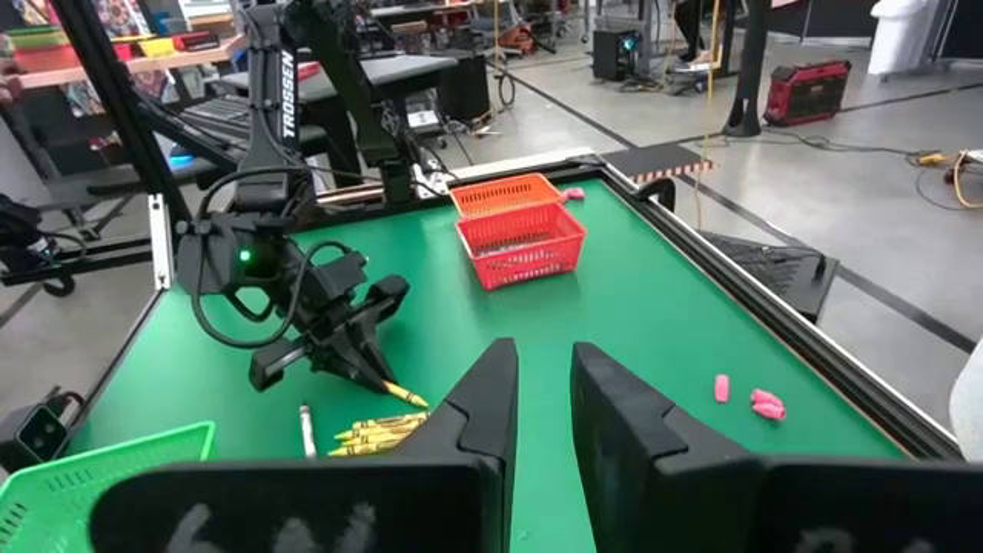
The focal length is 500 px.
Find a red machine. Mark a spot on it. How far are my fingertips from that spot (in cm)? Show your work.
Where the fingertips would meet: at (545, 363), depth ≈ 10.9 cm
Red machine: at (811, 89), depth ≈ 330.5 cm
Forward = object depth - fingertip depth = 330.5 - 10.9 = 319.6 cm
Right of the fingertips ≈ 209.6 cm
Down from the fingertips ≈ -128.0 cm
Distance = √(forward² + right² + down²) = √(319.6² + 209.6² + (-128.0)²) = 403.1 cm
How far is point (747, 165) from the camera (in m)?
2.892
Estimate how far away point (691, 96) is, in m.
3.973
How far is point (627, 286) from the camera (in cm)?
61.5
